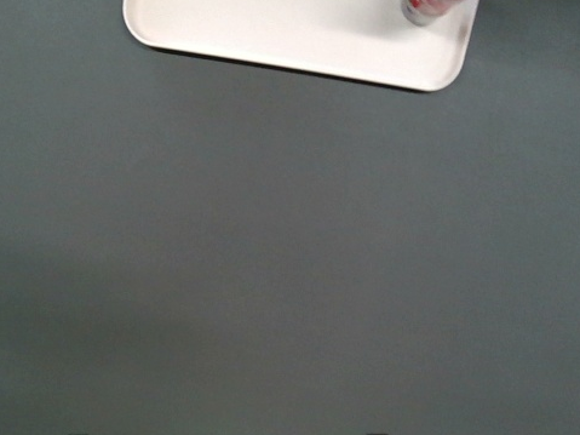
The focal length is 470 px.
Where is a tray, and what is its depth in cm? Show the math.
Position in the image: (283, 33)
Edge pixels: (139, 41), (469, 41)
Size in pixels = 469 - 139 = 330 px
Physical size ~ 35.9 cm
Depth = focal length * physical size / size in pixels = 470 * 35.9 / 330 = 51.1 cm
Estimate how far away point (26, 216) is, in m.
0.56
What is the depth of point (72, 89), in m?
0.53
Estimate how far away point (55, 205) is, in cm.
56.1
